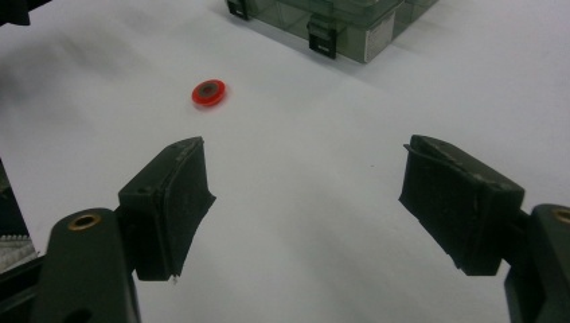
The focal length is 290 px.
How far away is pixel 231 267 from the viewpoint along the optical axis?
163mm

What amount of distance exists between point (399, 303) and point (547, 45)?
220mm

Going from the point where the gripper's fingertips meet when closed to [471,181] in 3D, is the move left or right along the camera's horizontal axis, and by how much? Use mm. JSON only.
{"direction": "right", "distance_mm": 38}

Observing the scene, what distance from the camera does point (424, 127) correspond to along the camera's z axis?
0.192 meters

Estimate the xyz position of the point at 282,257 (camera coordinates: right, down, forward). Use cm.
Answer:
(-0.1, 5.3, 16.1)

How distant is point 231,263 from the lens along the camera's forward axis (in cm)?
16.4

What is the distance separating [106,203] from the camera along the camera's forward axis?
205mm

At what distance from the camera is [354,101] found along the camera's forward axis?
0.708ft

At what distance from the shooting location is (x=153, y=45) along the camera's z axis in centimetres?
31.5

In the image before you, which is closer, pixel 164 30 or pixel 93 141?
pixel 93 141

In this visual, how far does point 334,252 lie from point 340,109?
10.5 centimetres

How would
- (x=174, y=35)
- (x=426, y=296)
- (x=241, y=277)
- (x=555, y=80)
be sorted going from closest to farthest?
(x=426, y=296) → (x=241, y=277) → (x=555, y=80) → (x=174, y=35)

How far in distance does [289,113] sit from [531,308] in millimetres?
179

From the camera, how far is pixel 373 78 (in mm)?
226

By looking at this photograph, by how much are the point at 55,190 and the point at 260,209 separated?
0.165m

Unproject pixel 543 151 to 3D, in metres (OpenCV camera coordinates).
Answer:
(0.149, -0.006, 0.167)

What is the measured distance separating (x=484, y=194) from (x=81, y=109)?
318 mm

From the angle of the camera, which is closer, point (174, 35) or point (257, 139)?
point (257, 139)

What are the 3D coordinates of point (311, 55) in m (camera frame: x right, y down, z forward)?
(0.023, -0.092, 0.255)

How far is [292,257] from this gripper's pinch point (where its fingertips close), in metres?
0.066

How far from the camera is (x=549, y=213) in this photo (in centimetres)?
6.6

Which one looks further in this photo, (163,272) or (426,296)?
(426,296)

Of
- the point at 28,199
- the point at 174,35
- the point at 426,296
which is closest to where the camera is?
the point at 426,296

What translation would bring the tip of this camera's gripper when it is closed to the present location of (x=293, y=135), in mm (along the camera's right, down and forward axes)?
(-2, -25, 96)

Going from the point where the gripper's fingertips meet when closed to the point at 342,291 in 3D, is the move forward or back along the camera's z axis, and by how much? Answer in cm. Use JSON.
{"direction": "forward", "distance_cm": 3.3}

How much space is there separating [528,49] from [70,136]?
37.5 cm

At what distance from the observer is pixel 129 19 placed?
360mm
